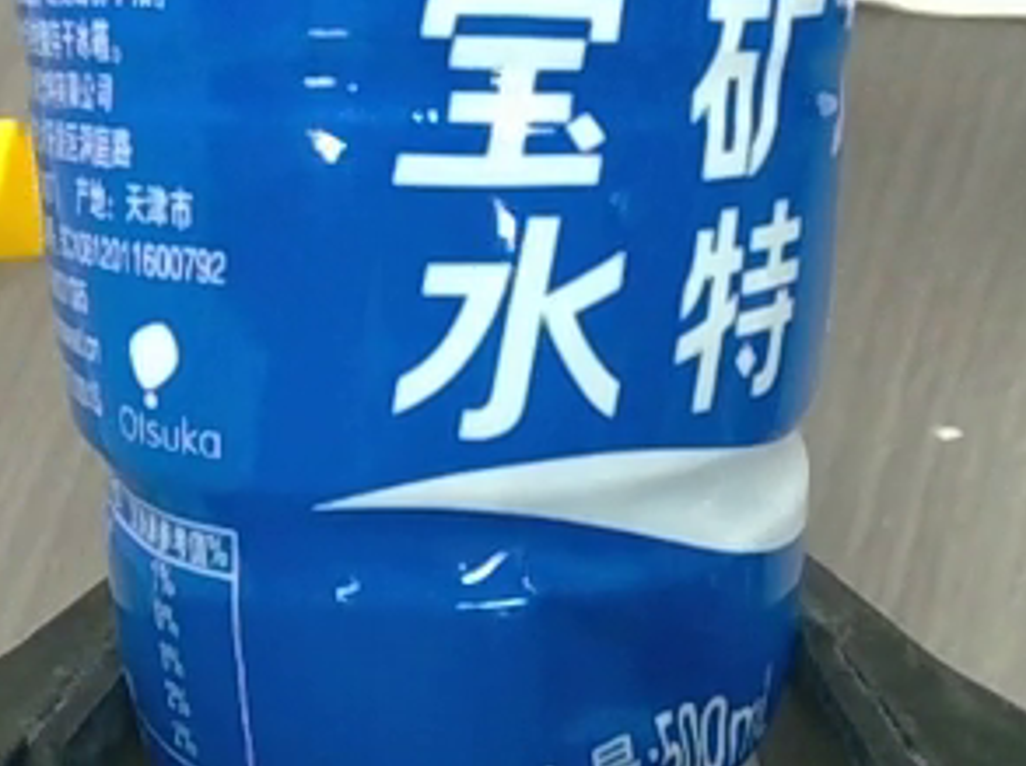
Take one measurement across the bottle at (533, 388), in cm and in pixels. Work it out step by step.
Actual size ~ 4.9 cm
Edge pixels: (71, 388), (810, 388)
Apparent size = 810 - 71 = 739 px
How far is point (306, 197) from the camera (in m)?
0.085
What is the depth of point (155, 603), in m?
0.099
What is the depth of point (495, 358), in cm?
8.8
